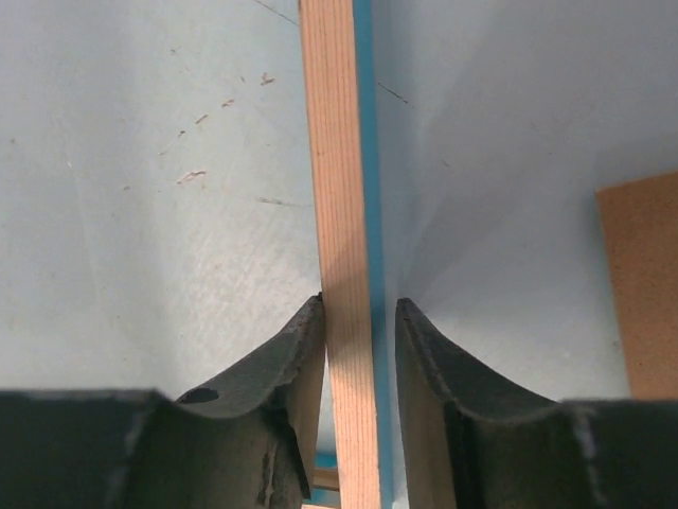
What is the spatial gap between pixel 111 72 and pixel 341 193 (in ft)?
0.300

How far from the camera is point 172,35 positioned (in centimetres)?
14.6

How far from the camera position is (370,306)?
14.0cm

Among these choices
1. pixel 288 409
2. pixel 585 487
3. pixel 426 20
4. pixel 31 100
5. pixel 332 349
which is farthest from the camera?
pixel 31 100

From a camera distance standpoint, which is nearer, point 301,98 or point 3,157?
point 301,98

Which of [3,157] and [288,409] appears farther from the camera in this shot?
[3,157]

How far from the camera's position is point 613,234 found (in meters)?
0.125

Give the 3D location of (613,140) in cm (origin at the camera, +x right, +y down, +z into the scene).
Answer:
(7.5, -3.1, 11.9)

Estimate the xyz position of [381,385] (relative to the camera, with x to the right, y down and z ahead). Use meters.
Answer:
(0.015, 0.044, 0.154)

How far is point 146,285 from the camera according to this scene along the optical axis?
0.178 metres

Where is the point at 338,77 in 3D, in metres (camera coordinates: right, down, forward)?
(0.000, -0.047, 0.123)

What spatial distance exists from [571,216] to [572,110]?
2.9 cm

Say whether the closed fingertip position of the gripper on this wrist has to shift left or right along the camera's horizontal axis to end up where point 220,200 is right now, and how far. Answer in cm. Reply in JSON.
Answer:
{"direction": "left", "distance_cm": 4.7}

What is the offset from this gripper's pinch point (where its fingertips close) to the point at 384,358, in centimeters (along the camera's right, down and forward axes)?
(0.8, 1.8, 0.4)

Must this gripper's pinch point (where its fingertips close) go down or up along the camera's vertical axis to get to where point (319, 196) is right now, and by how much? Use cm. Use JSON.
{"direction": "up", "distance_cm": 3.4}

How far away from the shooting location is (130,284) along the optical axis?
180mm

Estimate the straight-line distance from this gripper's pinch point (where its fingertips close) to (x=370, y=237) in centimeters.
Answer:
2.6

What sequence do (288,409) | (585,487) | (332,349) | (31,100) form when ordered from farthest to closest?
(31,100), (332,349), (288,409), (585,487)

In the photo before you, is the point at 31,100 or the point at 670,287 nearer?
the point at 670,287

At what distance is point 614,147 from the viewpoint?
0.119m

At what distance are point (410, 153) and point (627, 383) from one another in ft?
0.322

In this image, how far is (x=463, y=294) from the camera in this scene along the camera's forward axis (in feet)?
0.471

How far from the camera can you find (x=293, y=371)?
90 mm

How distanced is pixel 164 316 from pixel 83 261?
0.129 ft

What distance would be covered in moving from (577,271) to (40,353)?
0.218 meters

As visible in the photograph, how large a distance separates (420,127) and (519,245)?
0.046m

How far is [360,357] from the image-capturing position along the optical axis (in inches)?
5.73
